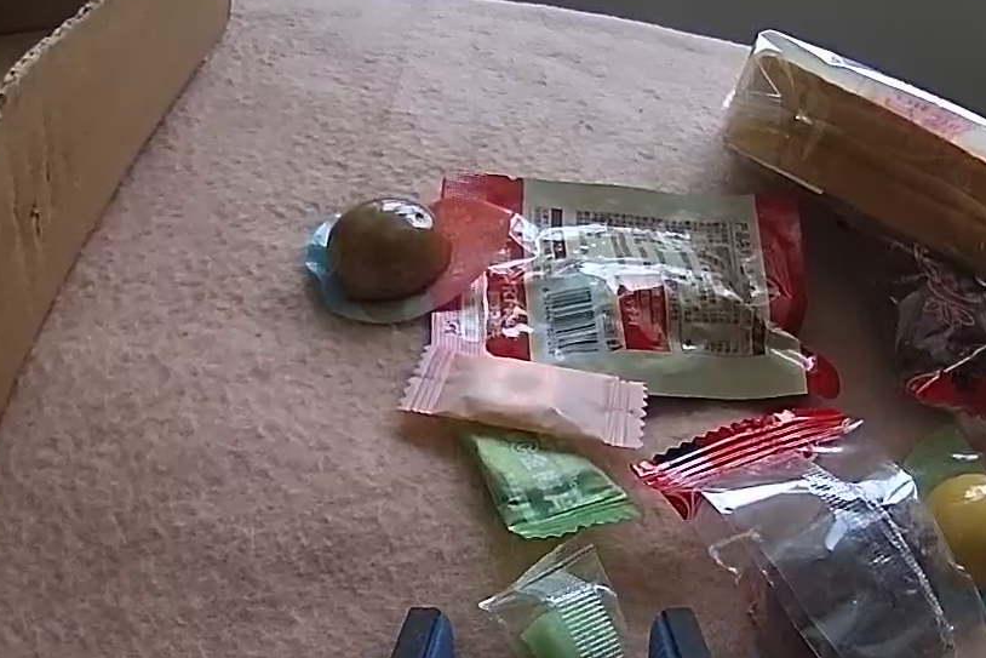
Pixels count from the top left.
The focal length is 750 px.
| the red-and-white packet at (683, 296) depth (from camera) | 17.4 cm |
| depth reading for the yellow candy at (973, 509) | 14.9 cm |
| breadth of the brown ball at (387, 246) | 2.6 cm |
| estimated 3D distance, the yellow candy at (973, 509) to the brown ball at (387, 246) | 14.7 cm |
